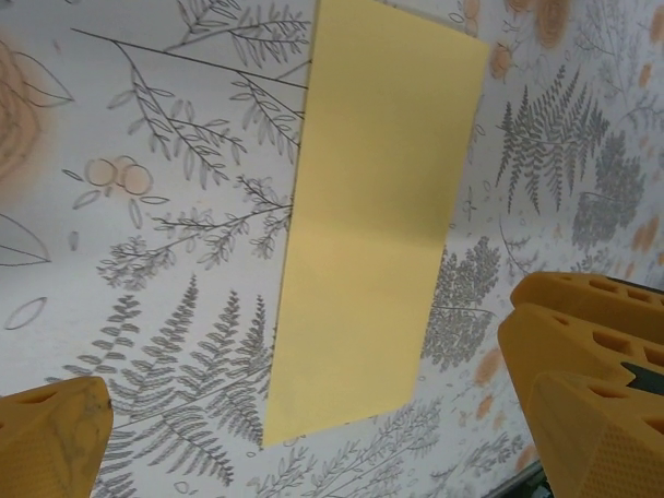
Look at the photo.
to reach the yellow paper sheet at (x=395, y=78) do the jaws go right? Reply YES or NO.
YES
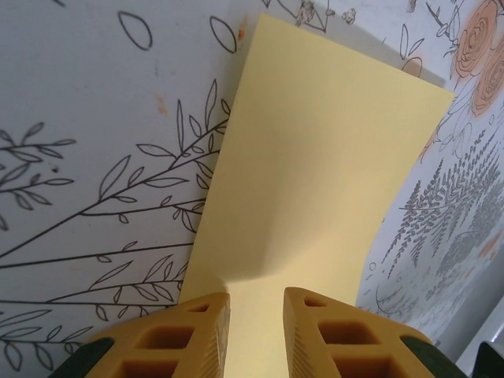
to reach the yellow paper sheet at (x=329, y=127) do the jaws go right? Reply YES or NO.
YES
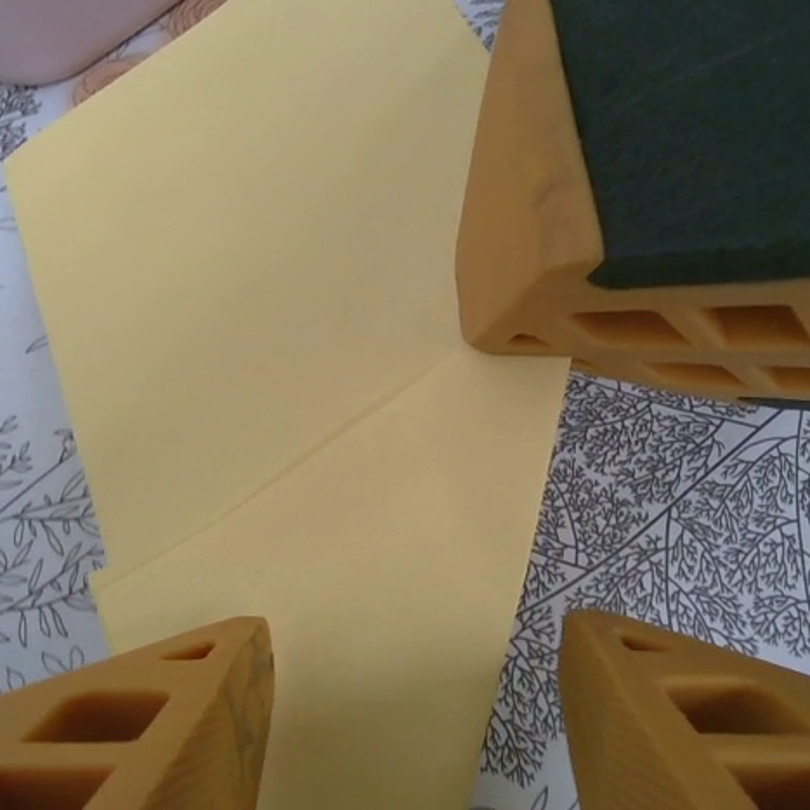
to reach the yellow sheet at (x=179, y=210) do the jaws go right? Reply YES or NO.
NO
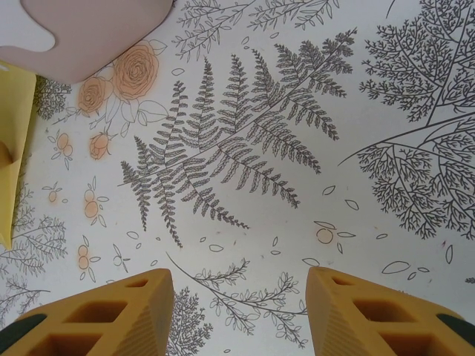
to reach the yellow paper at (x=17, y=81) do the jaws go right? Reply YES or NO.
NO
